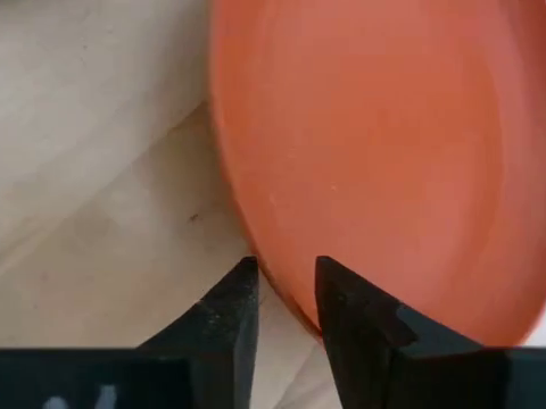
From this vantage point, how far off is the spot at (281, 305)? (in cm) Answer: 12.6 centimetres
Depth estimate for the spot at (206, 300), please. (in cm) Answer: 7.6 centimetres
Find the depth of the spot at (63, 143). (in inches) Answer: 3.6 inches
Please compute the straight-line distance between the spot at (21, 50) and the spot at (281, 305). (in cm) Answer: 10.5 centimetres
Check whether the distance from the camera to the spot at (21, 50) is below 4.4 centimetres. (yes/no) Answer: no
